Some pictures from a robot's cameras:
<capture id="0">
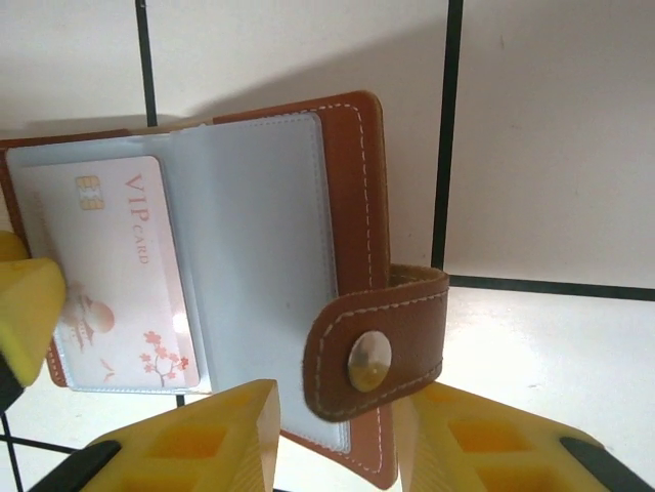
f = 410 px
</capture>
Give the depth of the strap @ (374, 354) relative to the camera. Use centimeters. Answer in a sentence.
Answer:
The z-distance from the camera to the strap @ (374, 354) is 6.9 centimetres.
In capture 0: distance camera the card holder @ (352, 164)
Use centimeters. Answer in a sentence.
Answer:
The distance between the lens and the card holder @ (352, 164) is 9.6 centimetres.
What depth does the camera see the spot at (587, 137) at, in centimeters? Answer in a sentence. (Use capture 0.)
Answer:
The depth at the spot at (587, 137) is 11.3 centimetres.
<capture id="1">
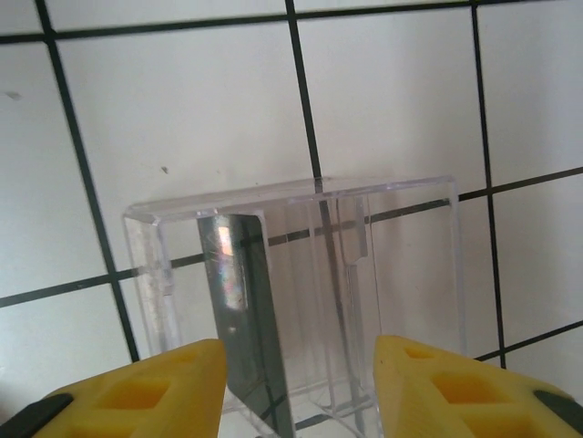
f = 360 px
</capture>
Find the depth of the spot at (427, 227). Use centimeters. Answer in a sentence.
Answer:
The spot at (427, 227) lies at roughly 19.5 centimetres from the camera.
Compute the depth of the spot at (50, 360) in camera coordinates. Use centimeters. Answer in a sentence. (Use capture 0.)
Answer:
Along the camera's viewing axis, the spot at (50, 360) is 16.8 centimetres out.
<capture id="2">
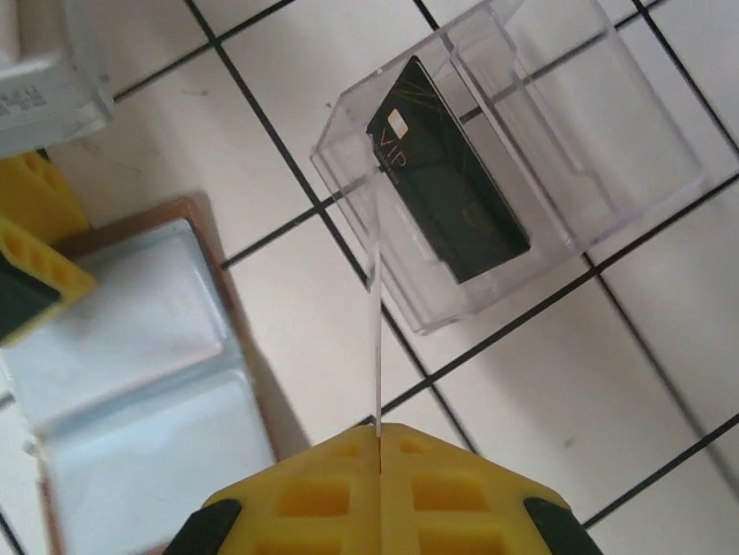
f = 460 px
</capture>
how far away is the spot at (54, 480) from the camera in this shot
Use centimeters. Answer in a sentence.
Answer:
Measured from the camera, the spot at (54, 480) is 21.0 centimetres away.
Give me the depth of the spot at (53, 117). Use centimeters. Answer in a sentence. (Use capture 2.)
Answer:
Measured from the camera, the spot at (53, 117) is 12.8 centimetres away.
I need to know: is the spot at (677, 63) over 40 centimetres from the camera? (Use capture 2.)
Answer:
no
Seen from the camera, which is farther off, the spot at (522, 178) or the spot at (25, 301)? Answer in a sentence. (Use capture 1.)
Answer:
Out of the spot at (522, 178) and the spot at (25, 301), the one further from the camera is the spot at (522, 178).
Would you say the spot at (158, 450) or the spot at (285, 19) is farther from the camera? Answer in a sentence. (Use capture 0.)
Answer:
Comparing how far the spot at (158, 450) and the spot at (285, 19) are from the camera, the farther is the spot at (285, 19).
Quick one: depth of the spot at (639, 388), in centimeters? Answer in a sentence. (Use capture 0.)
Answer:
The depth of the spot at (639, 388) is 12.7 centimetres.
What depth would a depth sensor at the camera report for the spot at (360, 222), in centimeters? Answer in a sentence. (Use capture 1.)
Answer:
In camera coordinates, the spot at (360, 222) has a depth of 18.4 centimetres.
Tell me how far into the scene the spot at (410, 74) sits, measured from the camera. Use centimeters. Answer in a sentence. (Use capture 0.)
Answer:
Looking through the camera, the spot at (410, 74) is about 11.9 centimetres away.
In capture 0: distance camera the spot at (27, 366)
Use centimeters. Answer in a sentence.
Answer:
The distance between the lens and the spot at (27, 366) is 12.1 centimetres.
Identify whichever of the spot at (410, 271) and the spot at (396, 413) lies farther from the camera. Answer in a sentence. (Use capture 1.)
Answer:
Of the two, the spot at (410, 271) and the spot at (396, 413), the farther is the spot at (410, 271).
